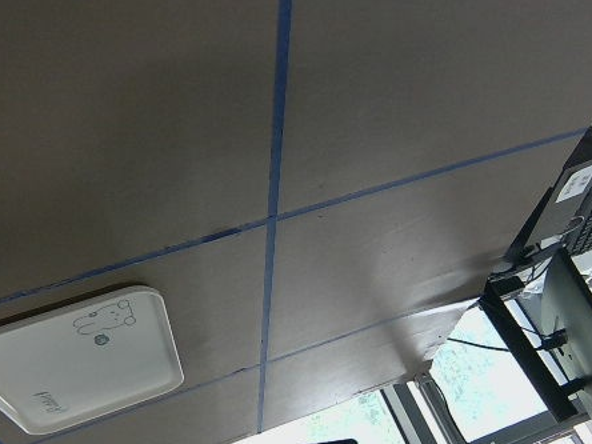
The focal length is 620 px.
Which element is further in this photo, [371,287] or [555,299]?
[555,299]

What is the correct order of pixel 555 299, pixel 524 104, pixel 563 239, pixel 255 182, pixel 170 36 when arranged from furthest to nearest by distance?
pixel 563 239 > pixel 555 299 > pixel 524 104 > pixel 255 182 > pixel 170 36

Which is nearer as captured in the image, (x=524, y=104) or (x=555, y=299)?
(x=524, y=104)

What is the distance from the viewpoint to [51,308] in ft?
2.013

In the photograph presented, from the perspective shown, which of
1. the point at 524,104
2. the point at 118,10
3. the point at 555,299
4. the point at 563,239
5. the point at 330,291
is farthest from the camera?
the point at 563,239

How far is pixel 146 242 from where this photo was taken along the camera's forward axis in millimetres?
585

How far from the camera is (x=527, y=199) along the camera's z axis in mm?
845

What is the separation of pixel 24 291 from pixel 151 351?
23.3cm

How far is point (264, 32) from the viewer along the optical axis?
1.454 feet

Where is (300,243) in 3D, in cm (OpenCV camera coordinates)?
(0.5, 2.4, 70.3)

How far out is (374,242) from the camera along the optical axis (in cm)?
77.0

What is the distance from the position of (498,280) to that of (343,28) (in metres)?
1.008

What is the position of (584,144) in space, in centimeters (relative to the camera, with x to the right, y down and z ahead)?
(42.0, -11.2, 93.2)

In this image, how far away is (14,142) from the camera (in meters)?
0.431

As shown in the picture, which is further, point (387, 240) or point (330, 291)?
point (330, 291)

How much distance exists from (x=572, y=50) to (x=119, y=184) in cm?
43.8

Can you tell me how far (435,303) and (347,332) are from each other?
16.3 centimetres

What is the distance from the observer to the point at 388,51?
0.510m

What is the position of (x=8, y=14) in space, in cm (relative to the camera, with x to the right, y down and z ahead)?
(-16.7, -12.1, 35.8)

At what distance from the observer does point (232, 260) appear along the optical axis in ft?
2.221

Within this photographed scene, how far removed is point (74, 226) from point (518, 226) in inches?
25.07

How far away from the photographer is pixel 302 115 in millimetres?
528

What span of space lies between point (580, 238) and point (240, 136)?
1.035 meters
